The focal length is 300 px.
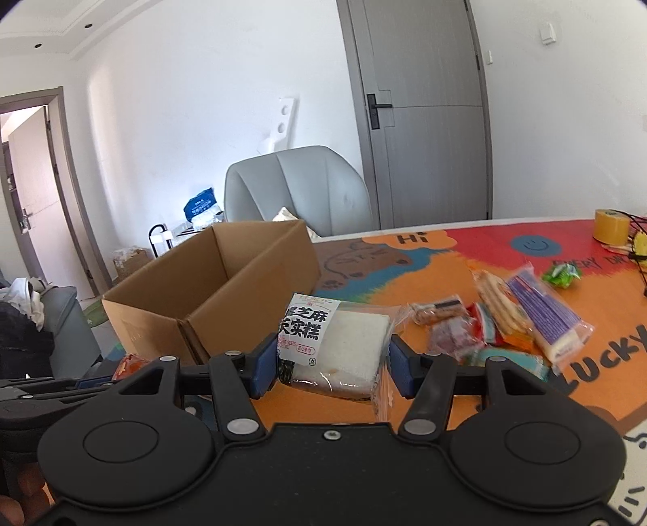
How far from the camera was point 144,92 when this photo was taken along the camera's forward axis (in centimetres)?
165.0

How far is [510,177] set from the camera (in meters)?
1.455

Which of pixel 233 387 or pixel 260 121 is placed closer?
pixel 233 387

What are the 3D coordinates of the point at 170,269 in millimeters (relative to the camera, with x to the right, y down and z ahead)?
(-196, 3, 328)

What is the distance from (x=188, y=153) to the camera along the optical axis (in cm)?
185.3

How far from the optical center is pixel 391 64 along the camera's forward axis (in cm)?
150.4

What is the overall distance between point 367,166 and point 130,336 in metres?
1.763

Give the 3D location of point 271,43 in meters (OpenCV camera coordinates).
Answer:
(-0.385, -1.400, 1.488)

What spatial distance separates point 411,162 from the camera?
1.772 m

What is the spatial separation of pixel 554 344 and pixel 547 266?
7.74 inches

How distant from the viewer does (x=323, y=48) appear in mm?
1490

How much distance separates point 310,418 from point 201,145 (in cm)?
206.4

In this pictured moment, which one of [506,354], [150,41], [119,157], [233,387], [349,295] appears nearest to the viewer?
[233,387]

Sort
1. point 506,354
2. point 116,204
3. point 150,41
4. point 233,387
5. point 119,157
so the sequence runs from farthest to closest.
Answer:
point 116,204 > point 119,157 > point 150,41 > point 506,354 > point 233,387

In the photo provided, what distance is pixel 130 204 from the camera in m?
2.065

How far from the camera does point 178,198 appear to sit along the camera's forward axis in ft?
6.606

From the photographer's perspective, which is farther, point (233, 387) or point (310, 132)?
point (310, 132)

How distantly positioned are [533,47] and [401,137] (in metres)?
1.005

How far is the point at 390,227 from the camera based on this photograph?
1.972 metres

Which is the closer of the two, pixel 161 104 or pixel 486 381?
pixel 486 381

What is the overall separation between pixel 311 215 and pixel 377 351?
87.7 cm

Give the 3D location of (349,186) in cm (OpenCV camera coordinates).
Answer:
(5.4, -25.4, 93.7)

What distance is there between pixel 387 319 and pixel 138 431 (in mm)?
105
